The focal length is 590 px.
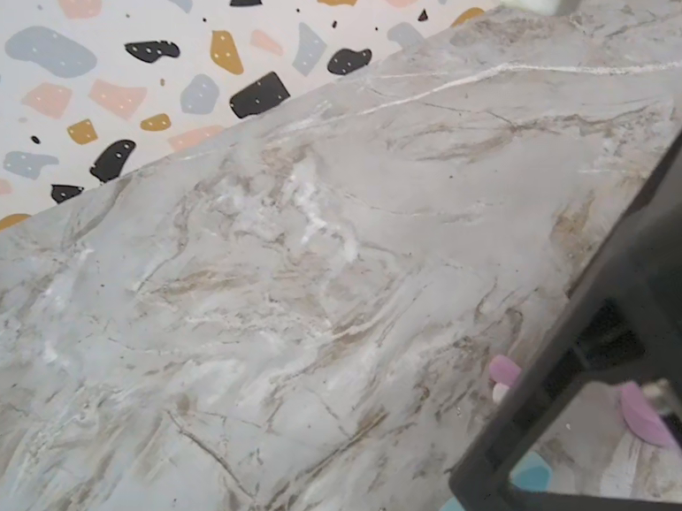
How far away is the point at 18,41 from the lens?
1.806ft

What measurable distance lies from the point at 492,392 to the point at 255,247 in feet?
0.747

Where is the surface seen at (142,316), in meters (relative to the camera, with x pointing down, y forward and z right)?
(0.043, 0.450, -0.135)

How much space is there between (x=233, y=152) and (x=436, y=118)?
0.188 metres

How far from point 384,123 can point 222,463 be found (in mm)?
316

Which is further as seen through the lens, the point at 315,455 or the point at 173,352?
the point at 173,352

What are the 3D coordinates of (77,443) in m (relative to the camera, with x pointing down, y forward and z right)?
(0.107, 0.384, -0.154)

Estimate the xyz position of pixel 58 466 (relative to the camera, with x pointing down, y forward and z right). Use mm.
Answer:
(118, 376, -162)

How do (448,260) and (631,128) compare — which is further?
(631,128)

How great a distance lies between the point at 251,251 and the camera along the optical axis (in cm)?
46.8

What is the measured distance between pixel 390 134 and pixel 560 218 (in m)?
0.186

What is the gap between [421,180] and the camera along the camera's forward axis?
18.47 inches

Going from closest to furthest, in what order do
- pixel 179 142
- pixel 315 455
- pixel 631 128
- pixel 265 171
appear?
pixel 315 455 < pixel 631 128 < pixel 265 171 < pixel 179 142

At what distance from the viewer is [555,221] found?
0.393 metres

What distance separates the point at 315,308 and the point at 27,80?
333mm

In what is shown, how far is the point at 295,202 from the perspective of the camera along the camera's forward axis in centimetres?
49.6

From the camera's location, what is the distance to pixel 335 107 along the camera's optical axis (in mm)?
587

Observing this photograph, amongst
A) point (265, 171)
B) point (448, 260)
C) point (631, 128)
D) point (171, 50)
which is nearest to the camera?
point (448, 260)

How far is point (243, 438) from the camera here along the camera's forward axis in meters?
0.347

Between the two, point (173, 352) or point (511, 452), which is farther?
point (173, 352)

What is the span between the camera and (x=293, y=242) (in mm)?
460

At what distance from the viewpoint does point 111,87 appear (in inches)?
23.24
